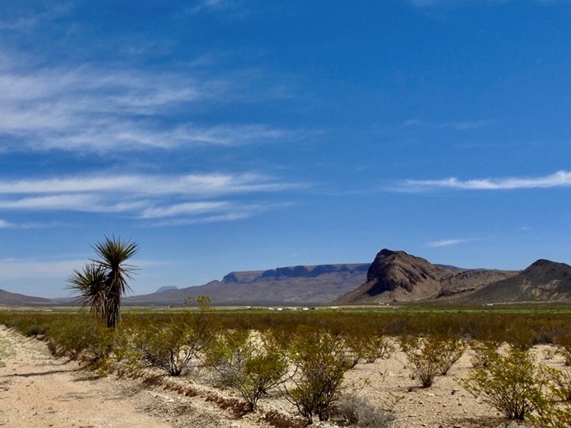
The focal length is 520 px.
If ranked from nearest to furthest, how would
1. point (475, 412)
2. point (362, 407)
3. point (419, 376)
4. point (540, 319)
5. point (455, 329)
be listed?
point (362, 407)
point (475, 412)
point (419, 376)
point (455, 329)
point (540, 319)

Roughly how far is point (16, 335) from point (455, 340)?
3718 centimetres

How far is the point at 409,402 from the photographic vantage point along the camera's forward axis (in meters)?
13.7

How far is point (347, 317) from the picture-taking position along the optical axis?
50.0m

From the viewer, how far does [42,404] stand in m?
15.3

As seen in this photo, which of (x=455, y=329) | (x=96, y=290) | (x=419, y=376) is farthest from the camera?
(x=455, y=329)

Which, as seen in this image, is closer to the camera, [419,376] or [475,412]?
[475,412]

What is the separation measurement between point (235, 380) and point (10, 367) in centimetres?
1574

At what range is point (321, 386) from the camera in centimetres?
1138

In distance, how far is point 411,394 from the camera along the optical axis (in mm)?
14766

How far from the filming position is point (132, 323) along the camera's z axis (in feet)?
80.7

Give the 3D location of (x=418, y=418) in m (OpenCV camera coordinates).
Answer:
(3.08, 4.78, 11.86)

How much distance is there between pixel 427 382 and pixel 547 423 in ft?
31.6

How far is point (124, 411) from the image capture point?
1388 cm

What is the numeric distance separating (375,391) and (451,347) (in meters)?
5.01

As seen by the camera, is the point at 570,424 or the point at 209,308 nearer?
the point at 570,424

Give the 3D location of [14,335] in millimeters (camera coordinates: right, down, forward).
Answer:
(-23199, 10467, 42920)

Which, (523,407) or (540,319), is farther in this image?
(540,319)

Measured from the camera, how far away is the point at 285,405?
42.3 feet

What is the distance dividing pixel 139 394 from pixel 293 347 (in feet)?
16.9

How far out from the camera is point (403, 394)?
587 inches

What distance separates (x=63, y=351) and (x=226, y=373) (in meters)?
17.0

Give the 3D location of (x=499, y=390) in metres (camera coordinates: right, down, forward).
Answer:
(4.84, 4.04, 11.70)
